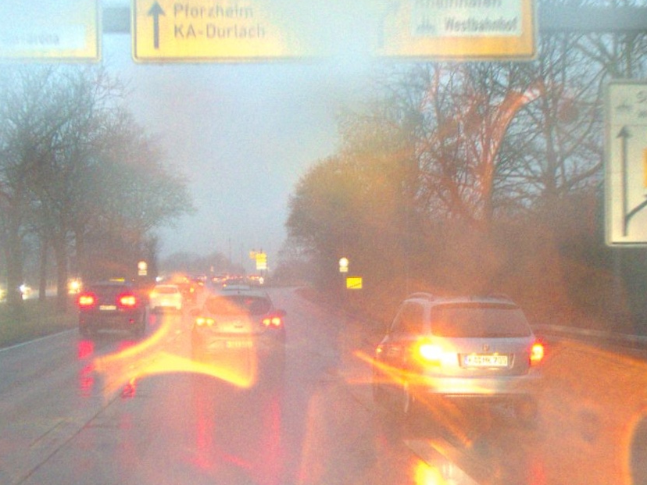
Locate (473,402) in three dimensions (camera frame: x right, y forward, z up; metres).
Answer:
(1.69, 14.33, -1.73)

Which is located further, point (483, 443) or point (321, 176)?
point (321, 176)

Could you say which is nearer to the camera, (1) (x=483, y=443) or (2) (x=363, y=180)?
(1) (x=483, y=443)

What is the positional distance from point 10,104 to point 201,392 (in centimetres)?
569

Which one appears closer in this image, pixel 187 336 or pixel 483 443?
pixel 483 443

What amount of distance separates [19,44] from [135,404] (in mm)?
6108

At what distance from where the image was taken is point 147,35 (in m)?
21.3

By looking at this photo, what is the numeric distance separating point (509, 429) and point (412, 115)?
852cm

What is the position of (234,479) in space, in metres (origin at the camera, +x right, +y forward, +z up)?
(-1.53, 21.41, -3.87)

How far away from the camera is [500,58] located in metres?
21.8

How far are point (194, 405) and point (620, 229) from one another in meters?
7.93

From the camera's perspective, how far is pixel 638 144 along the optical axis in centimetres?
2203

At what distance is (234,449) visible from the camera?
21.9 meters

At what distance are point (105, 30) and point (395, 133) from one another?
204 inches

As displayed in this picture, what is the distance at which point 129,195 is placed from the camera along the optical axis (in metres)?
21.4

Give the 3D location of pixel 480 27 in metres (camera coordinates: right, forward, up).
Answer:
(2.66, 21.71, 3.47)

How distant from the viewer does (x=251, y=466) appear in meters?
21.5

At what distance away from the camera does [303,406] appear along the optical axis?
70.9 feet

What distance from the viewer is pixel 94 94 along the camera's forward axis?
21369 mm

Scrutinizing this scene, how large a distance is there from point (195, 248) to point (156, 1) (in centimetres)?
404

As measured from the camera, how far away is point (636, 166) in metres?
22.0
